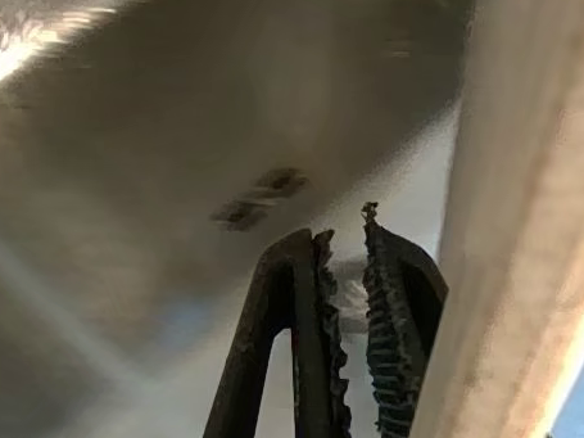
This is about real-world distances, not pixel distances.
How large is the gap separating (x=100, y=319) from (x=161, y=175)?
9.1cm

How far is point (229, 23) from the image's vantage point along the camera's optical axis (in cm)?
51.8

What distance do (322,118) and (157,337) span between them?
16.2 cm

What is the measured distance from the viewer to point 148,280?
1.424 feet

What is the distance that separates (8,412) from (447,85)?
30.8 centimetres

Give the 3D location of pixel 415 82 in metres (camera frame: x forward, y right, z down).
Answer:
(0.501, 0.072, -0.080)

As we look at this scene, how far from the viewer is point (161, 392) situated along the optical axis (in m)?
0.410

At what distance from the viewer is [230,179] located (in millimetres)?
466

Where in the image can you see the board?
(575, 206)

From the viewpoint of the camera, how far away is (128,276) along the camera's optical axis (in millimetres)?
435

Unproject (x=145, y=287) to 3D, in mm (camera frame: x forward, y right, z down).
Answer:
(432, -78, 36)

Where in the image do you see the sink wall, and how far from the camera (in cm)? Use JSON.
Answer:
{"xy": [63, 194], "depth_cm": 45.6}

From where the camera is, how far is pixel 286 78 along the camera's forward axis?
1.641 ft

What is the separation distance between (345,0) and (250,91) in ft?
0.300

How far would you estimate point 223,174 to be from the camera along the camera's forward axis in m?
0.467

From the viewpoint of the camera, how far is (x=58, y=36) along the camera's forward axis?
1.646ft
